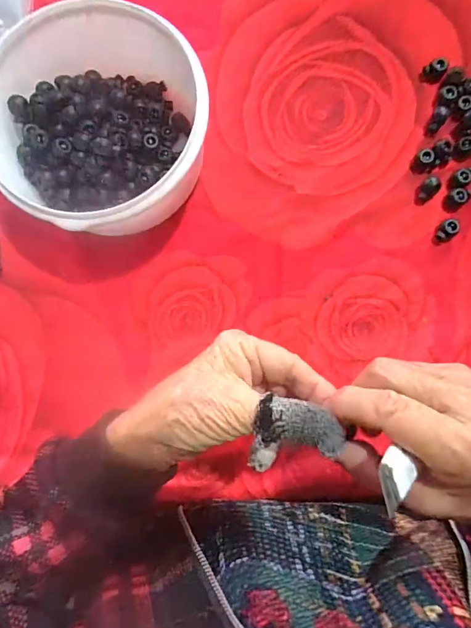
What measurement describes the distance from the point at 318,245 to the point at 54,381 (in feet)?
0.81

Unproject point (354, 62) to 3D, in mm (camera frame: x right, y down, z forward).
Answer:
(103, -217, 347)

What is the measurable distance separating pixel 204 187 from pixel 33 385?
219 mm

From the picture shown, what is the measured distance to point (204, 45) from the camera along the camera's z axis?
0.35 m

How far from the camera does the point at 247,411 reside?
21.9 cm

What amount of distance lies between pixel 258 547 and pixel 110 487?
0.308 feet

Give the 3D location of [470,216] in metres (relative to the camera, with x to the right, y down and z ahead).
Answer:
(0.192, -0.080, 0.328)

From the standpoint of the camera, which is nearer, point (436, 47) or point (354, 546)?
point (354, 546)

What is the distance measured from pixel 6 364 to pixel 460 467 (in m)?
0.33

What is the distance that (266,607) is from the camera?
195 mm

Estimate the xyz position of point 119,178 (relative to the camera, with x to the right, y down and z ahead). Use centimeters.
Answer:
(-9.4, -11.0, 32.5)

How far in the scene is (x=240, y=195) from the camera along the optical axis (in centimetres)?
34.3

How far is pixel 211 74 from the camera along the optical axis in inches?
13.86

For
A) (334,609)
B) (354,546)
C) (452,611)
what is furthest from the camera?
(354,546)

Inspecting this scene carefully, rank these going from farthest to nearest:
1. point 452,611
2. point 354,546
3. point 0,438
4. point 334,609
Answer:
point 0,438
point 354,546
point 334,609
point 452,611

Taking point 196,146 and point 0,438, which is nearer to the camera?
point 196,146

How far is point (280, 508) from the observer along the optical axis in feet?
0.92

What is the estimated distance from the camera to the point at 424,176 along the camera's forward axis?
334mm

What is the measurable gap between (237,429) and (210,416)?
0.053 feet

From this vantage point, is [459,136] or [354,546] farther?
[459,136]

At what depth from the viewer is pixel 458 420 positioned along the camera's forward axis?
0.605ft

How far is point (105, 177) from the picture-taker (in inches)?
12.45

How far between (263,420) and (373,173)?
234mm
